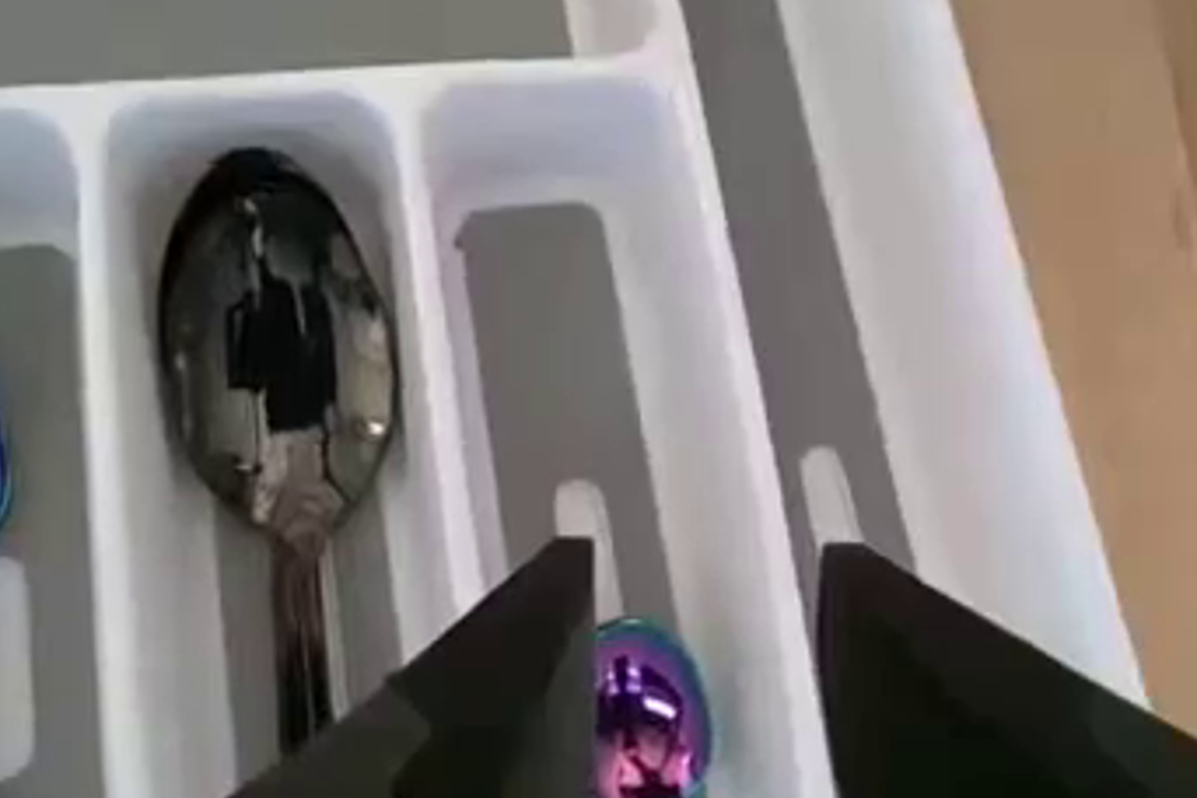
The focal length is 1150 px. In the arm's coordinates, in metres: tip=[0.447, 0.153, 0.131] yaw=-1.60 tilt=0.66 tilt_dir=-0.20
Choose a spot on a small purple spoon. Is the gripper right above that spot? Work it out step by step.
Small purple spoon: at (642, 736)
Going straight down, the gripper lands at: (576, 675)
Error right in the picture: about 0.010 m
Error up in the picture: about -0.012 m
Picture right, in the arm's axes = (cos(yaw), sin(yaw)) = (cos(-1.60), sin(-1.60)) = (-0.029, -1.000)
Picture up, in the arm's axes = (-sin(yaw), cos(yaw)) = (1.000, -0.029)
Move = error right * picture right + error up * picture up = 0.010 * (-0.029, -1.000) + (-0.012) * (1.000, -0.029) = (-0.012, -0.010) m
Target = tip + move = (0.447, 0.153) + (-0.012, -0.010) = (0.435, 0.143) m
Length of the move = sqrt((-0.012)^2 + (-0.010)^2) = 0.016 m
Lined up (within 0.02 m)? 0.016 < 0.02, so yes
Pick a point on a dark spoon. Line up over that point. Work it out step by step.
Dark spoon: at (281, 372)
Going straight down, the gripper lands at: (576, 675)
Error right in the picture: about -0.061 m
Error up in the picture: about 0.054 m
Picture right, in the arm's axes = (cos(yaw), sin(yaw)) = (cos(-1.60), sin(-1.60)) = (-0.029, -1.000)
Picture up, in the arm's axes = (-sin(yaw), cos(yaw)) = (1.000, -0.029)
Move = error right * picture right + error up * picture up = -0.061 * (-0.029, -1.000) + 0.054 * (1.000, -0.029) = (0.056, 0.059) m
Target = tip + move = (0.447, 0.153) + (0.056, 0.059) = (0.503, 0.212) m
Length of the move = sqrt(0.056^2 + 0.059^2) = 0.081 m
Lined up to begin with (within 0.02 m)? 0.081 >= 0.02, so no
